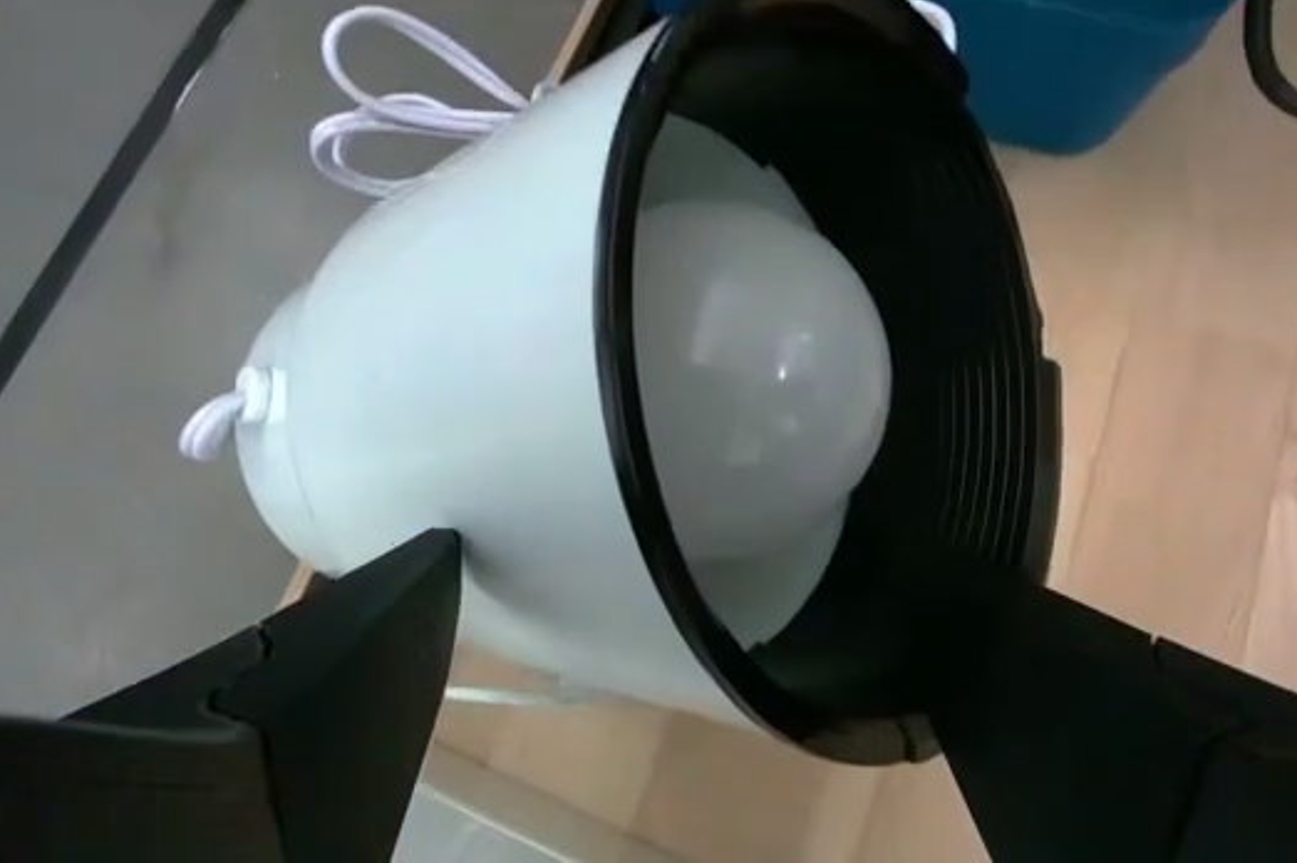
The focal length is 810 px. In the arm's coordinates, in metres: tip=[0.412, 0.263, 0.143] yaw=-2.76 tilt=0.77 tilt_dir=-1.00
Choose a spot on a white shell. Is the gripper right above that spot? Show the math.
White shell: pixel (469, 507)
Where the gripper would land: (673, 564)
Error right in the picture: about -0.026 m
Error up in the picture: about 0.006 m
Picture right, in the arm's axes = (cos(yaw), sin(yaw)) = (cos(-2.76), sin(-2.76)) = (-0.928, -0.372)
Picture up, in the arm's axes = (-sin(yaw), cos(yaw)) = (0.372, -0.928)
Move = error right * picture right + error up * picture up = -0.026 * (-0.928, -0.372) + 0.006 * (0.372, -0.928) = (0.026, 0.004) m
Goal = tip + move = (0.412, 0.263) + (0.026, 0.004) = (0.438, 0.267) m
Distance to move = sqrt(0.026^2 + 0.004^2) = 0.026 m
Lined up (within 0.02 m)? 0.026 >= 0.02, so no
